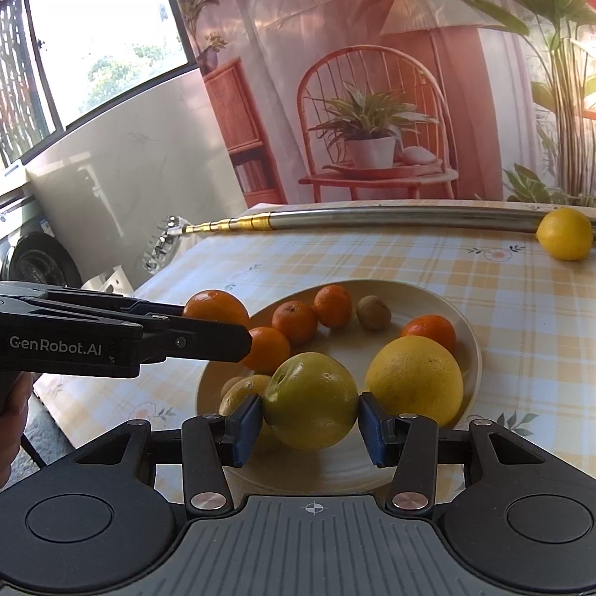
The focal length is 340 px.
Which way does the green fruit at (311, 396) slide in the picture if it's pulled away from the yellow-green fruit at (413, 375), right or left? -> left
If a detector's box for the green fruit at (311, 396) landed squarely on the yellow-green fruit at (413, 375), is the box displaced to the right or left of where it belongs? -> right
